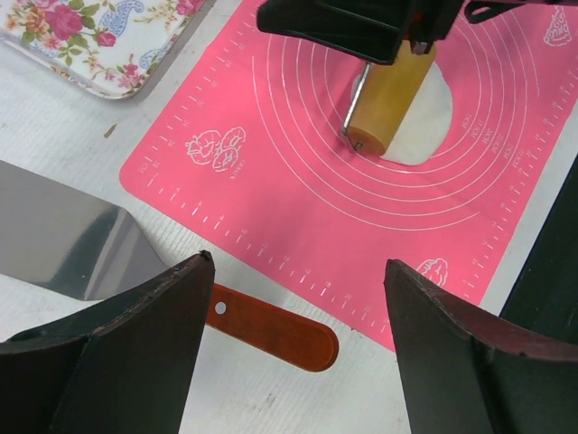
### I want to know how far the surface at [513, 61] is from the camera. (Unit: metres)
0.351 metres or so.

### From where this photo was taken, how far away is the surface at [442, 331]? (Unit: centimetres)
Depth: 8.2 centimetres.

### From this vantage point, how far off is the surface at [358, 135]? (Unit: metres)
It's roughly 0.288 metres from the lens.

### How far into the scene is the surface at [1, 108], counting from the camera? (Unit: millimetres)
Looks like 286 millimetres.

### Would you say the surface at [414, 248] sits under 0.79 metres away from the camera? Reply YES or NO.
YES.

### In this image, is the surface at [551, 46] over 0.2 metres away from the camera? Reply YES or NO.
YES.

